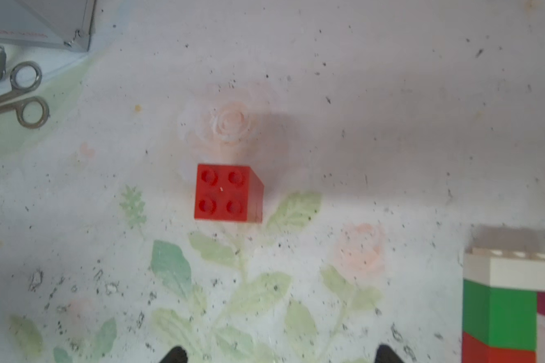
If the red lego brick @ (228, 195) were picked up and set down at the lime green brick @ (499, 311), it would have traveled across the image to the right.
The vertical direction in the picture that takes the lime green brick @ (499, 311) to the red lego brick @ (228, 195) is up.
